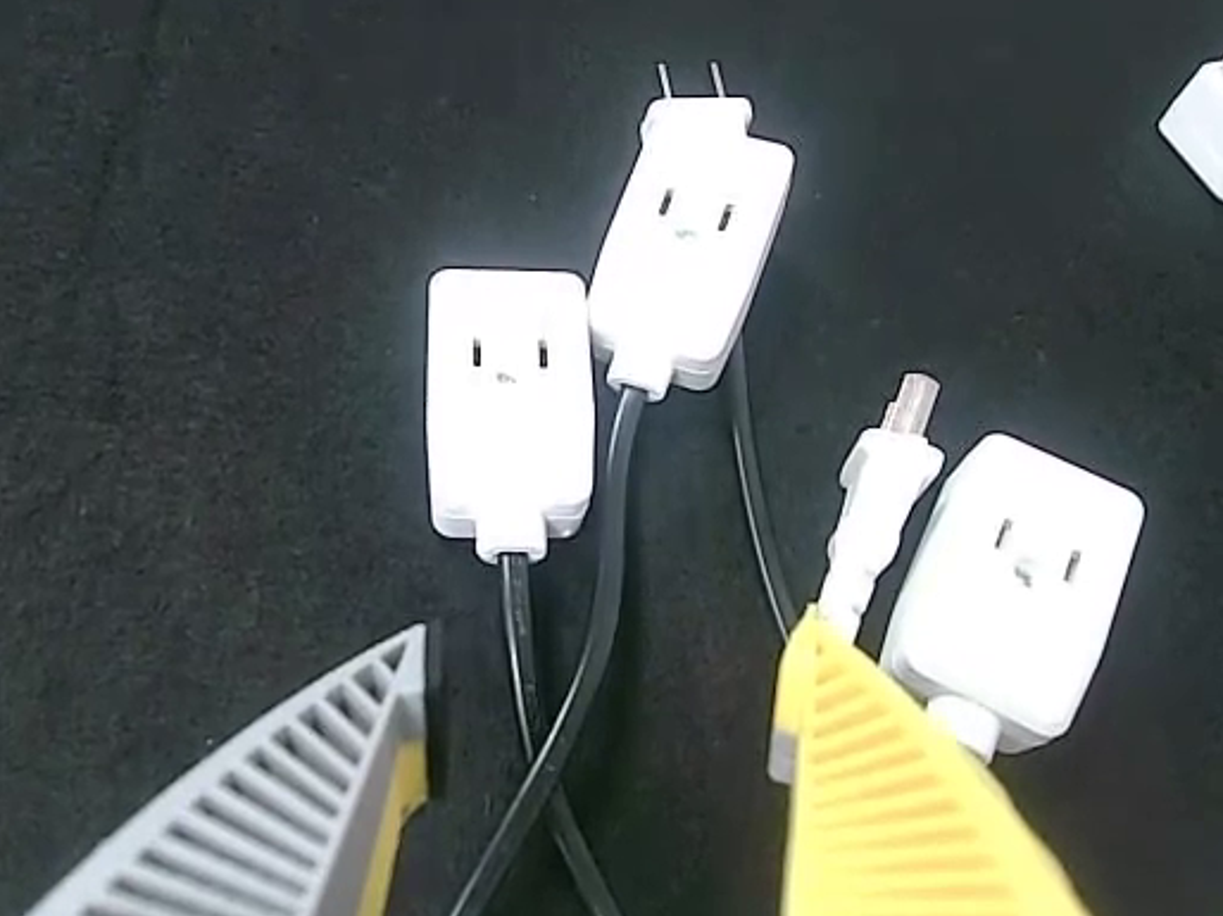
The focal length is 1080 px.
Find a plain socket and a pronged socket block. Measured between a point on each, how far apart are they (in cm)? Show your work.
Plain socket: at (512, 403), depth ≈ 19.0 cm
Pronged socket block: at (693, 239), depth ≈ 20.6 cm
Difference across the image ≈ 4.7 cm
Depth difference = 20.6 - 19.0 = 1.6 cm
Distance = √(difference across the image² + depth difference²) = √(4.7² + 1.6²) = 5.0 cm
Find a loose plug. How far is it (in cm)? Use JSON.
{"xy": [883, 479], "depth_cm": 19.0}
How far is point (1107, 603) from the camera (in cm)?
18.0
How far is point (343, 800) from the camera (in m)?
0.099
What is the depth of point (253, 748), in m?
0.104
